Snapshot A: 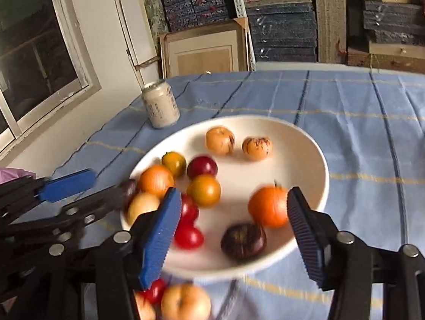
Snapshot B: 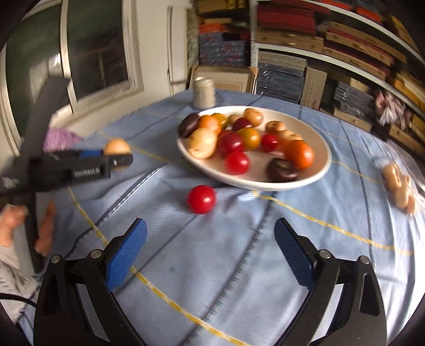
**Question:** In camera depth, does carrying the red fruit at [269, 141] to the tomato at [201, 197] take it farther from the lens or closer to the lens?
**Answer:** closer

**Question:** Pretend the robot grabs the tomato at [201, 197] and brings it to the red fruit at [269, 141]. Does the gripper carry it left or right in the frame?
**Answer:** right

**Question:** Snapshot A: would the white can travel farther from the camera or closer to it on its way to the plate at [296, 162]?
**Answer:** closer

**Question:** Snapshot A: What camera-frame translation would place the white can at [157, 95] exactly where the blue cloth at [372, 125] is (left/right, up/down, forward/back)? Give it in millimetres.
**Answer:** 381 millimetres right, 59 millimetres down and 94 millimetres back

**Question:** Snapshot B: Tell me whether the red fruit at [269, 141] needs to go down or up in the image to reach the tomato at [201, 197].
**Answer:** down

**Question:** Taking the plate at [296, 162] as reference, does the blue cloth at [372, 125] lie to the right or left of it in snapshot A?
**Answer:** right

